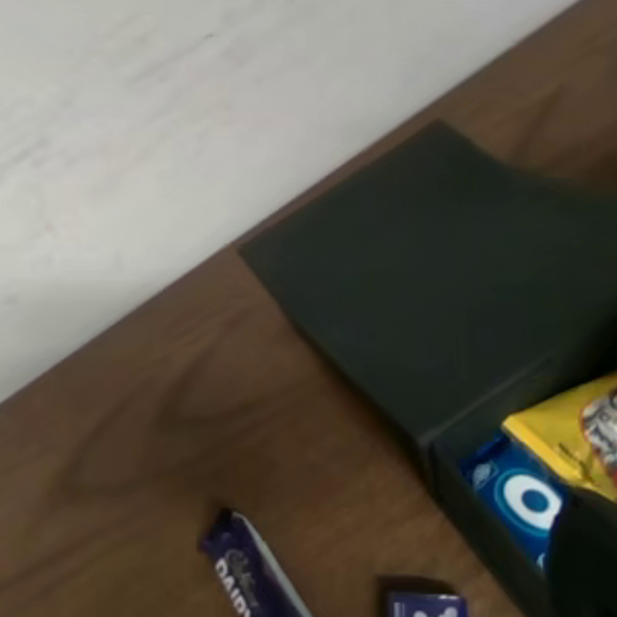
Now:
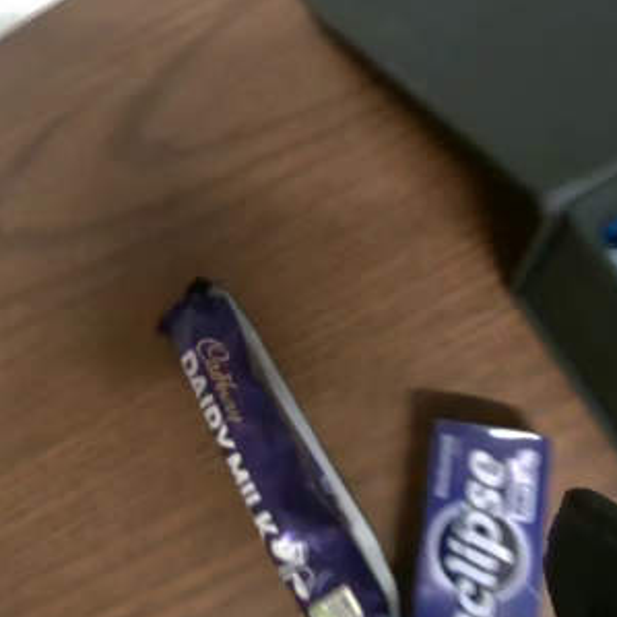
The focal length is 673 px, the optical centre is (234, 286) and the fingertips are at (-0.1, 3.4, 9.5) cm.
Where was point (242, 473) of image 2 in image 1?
out of view
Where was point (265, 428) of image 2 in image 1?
[275, 609]
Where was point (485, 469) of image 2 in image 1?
out of view
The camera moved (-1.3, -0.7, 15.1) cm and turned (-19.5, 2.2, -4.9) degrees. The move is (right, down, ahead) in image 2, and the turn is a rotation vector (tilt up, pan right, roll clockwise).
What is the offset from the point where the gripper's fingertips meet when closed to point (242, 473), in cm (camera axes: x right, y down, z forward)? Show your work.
Same point in image 1: out of view, so can't triangulate
Estimated depth ~ 23.4 cm
Right of the camera = (x - centre x) * depth / focal length = (242 - 234) * 23.4 / 673 = 0.3 cm
Down from the camera = (y - centre y) * depth / focal length = (473 - 286) * 23.4 / 673 = 6.5 cm
Offset = (right, down, depth) - fingertips = (0.3, 6.5, 23.4) - (-0.1, 3.4, 9.5) = (0.4, 3.1, 13.9) cm
If I closed now, would that point be between the fingertips? no
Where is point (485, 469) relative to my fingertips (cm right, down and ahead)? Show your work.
Same point in image 1: out of view, so can't triangulate
Estimated depth ~ 22.2 cm
Right of the camera = (x - centre x) * depth / focal length = (485 - 234) * 22.2 / 673 = 8.3 cm
Down from the camera = (y - centre y) * depth / focal length = (469 - 286) * 22.2 / 673 = 6.0 cm
Offset = (right, down, depth) - fingertips = (8.3, 6.0, 22.2) - (-0.1, 3.4, 9.5) = (8.4, 2.6, 12.7) cm
If I closed now, would that point be between the fingertips? no
